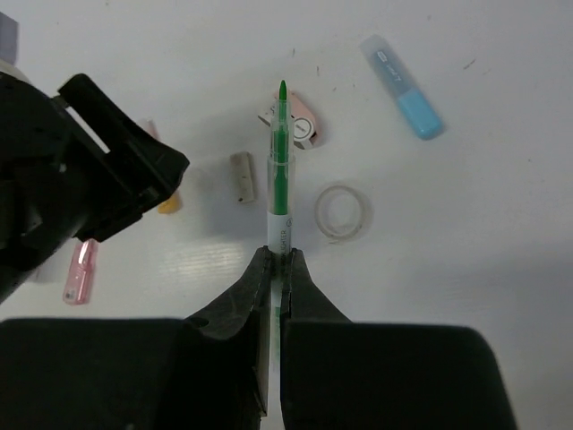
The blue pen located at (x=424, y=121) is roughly 2.3 cm across.
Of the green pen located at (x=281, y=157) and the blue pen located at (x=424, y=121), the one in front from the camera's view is the green pen.
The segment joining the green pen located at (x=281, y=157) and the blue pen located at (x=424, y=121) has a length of 24.2 cm.
